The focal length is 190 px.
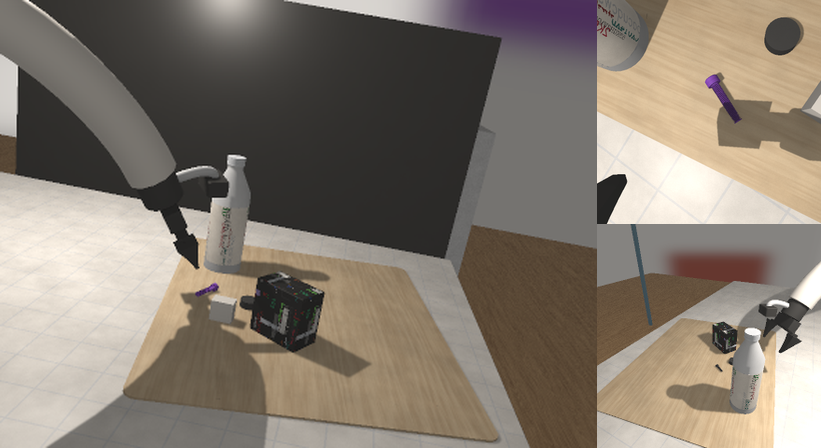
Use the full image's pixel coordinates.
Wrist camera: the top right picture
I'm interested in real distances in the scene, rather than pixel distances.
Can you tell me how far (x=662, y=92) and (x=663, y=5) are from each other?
84 millimetres

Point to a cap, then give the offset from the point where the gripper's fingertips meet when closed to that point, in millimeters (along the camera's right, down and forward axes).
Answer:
(782, 36), offset (44, -91, 69)

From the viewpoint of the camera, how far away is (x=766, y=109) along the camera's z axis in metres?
0.166

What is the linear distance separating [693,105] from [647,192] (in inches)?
3.65

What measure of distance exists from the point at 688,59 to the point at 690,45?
0.54 inches

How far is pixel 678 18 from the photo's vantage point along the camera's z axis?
18.7cm

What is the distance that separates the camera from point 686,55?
0.183 m

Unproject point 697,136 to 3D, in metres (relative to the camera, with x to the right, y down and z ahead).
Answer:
(-0.010, 0.022, 0.177)

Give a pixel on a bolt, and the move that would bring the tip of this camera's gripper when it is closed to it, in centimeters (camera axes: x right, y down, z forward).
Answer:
[719,91], offset (-0.6, -4.7, 7.9)

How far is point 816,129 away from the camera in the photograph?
0.512 ft

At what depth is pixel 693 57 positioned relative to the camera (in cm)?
18.1

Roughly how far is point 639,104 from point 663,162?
6.0 cm

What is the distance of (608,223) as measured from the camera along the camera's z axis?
19.4cm

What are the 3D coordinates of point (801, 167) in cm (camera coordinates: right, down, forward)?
(7.7, 4.6, 15.7)

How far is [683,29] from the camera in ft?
0.607

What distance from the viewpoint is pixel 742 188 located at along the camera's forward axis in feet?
0.555
